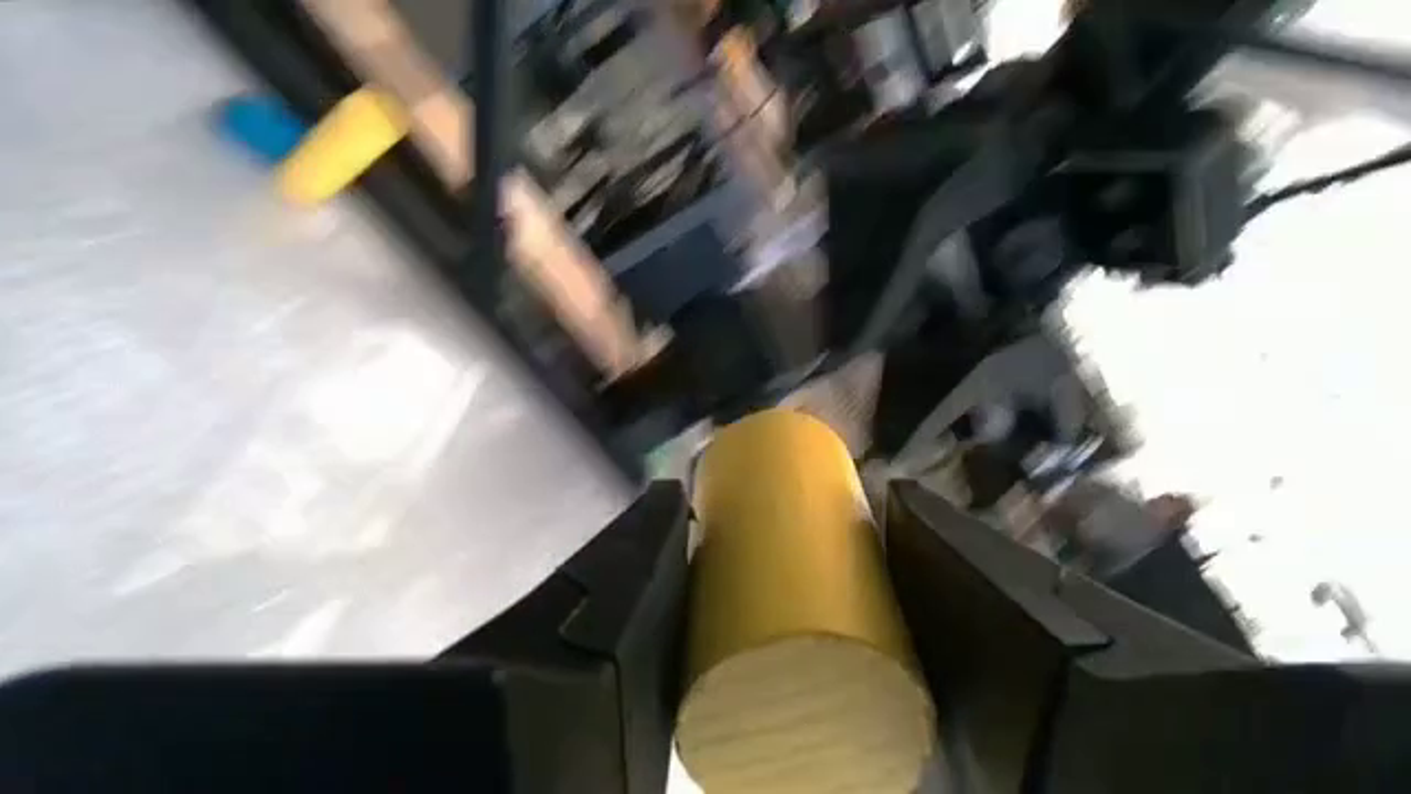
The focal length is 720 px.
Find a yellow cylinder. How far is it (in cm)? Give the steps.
Location: (805, 717)
Edge pixels: (691, 602), (894, 602)
Span in pixels = 894 - 691 = 203 px
Actual span ~ 2.5 cm
Distance = focal length * actual span / span in pixels = 720 * 2.5 / 203 = 8.9 cm
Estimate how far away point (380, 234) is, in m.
0.42
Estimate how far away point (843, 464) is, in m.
0.12
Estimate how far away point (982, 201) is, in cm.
22.3
